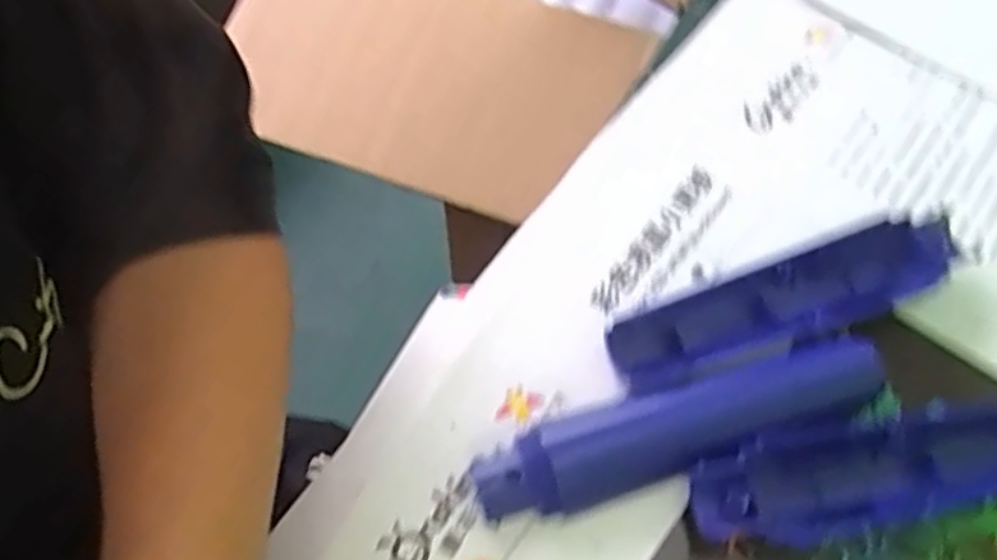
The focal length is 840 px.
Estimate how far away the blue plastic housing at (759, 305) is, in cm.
35.9
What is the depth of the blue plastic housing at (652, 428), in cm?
33.1
